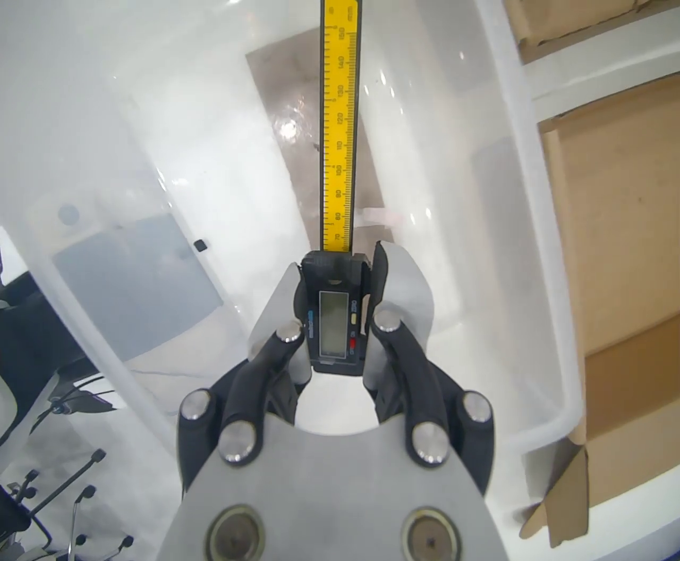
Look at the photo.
[request] What's the z-distance of the digital caliper seen at (x=341, y=133) from the camera? In m, please. Format: JSON
[reply] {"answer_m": 0.107}
[request] From the camera's point of view, is point (x=424, y=161) more than 0.12 m away? Format: JSON
[reply] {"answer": true}
[request] which is nearer, point (x=535, y=403) or point (x=147, y=51)
Format: JSON
[reply] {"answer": "point (x=535, y=403)"}
[request] Compare the depth of point (x=619, y=248) and point (x=224, y=57); which is closer to the camera? Format: JSON
[reply] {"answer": "point (x=224, y=57)"}
[request] Which one is deeper in the image, point (x=399, y=166) or point (x=269, y=340)? Format: JSON
[reply] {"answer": "point (x=399, y=166)"}
[request] Point (x=147, y=51) is how far from the digital caliper seen at (x=341, y=133)? In m, please. Format: JSON
[reply] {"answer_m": 0.155}
[request] Give me the direct distance from point (x=224, y=57) to point (x=424, y=161). In m, please. Format: JSON
[reply] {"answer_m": 0.144}
